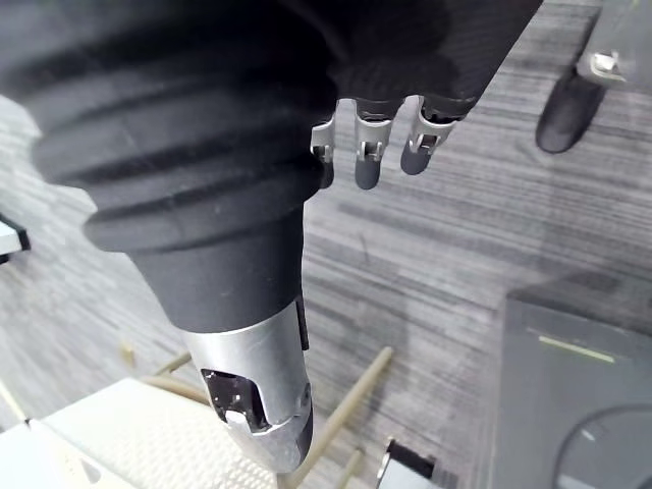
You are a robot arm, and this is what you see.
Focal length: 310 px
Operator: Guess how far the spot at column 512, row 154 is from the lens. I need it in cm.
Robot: approximately 52.7 centimetres
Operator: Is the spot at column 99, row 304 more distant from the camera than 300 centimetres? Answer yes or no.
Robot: no
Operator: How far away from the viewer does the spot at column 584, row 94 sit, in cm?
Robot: approximately 43.8 centimetres
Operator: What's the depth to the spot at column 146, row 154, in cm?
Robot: approximately 4.8 centimetres
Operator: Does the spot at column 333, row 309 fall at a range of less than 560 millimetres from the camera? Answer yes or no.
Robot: no
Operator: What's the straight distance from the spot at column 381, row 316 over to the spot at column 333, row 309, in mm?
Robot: approximately 131 millimetres
